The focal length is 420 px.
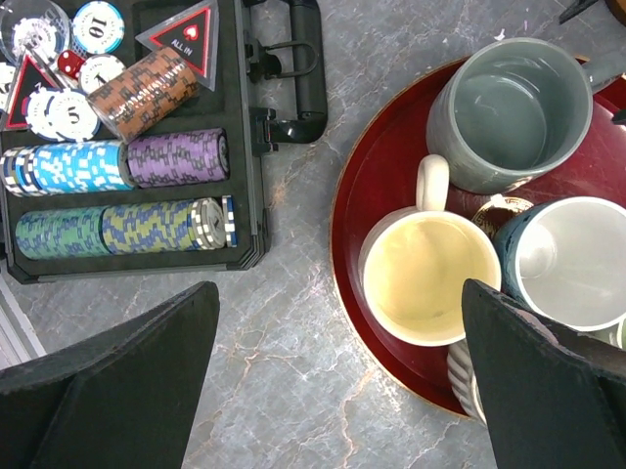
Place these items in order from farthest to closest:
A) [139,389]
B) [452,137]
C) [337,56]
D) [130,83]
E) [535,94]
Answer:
[337,56] > [535,94] > [130,83] > [452,137] > [139,389]

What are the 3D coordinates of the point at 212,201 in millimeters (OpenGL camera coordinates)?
(-77, 25, -333)

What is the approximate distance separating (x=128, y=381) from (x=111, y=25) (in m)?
0.332

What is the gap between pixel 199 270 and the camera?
337 mm

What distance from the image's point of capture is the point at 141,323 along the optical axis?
0.344 ft

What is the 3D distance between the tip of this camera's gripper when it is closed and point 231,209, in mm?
189

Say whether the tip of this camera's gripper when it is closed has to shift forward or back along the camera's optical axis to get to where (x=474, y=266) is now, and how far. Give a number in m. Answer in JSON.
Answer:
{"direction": "forward", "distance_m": 0.154}

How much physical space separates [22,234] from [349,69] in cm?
29.3

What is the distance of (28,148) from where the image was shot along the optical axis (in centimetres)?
34.3

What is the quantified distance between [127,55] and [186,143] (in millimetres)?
90

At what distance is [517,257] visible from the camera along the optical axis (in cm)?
24.8

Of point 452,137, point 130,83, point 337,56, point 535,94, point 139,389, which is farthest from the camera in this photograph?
point 337,56

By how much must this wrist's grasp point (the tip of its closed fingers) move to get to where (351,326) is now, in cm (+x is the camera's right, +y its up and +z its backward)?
(2.3, -5.7, -19.7)

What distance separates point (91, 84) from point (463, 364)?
35.1cm

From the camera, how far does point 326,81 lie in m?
0.368

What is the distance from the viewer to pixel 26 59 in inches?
13.37

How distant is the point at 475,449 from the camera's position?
35.9cm

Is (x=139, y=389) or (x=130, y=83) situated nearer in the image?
(x=139, y=389)

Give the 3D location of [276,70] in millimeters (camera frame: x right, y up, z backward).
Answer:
(-30, 136, -355)

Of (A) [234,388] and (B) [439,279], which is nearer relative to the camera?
(B) [439,279]

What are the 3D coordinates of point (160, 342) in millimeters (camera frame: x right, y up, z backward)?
(-36, -26, -104)

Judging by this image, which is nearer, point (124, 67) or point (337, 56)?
point (124, 67)

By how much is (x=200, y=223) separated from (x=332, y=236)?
10.3 centimetres

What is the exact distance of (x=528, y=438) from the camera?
0.092 metres

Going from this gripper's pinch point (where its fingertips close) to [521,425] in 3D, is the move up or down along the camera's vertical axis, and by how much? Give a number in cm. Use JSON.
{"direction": "down", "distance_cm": 2.6}

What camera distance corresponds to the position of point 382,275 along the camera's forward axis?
0.356 metres

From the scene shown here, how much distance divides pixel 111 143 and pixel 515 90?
322 mm
